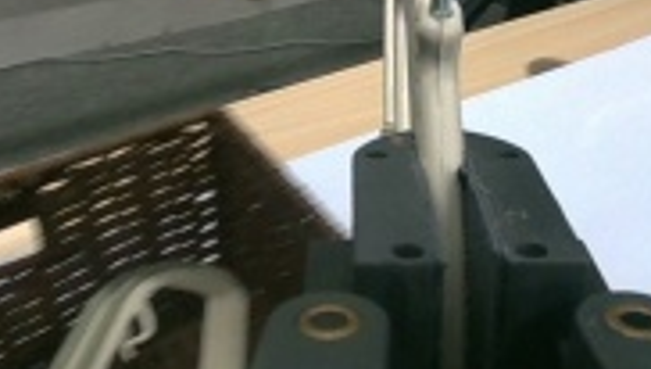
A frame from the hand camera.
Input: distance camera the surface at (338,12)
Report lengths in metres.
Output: 1.95
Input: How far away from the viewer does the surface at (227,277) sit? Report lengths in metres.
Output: 0.43
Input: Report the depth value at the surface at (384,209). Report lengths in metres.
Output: 0.09
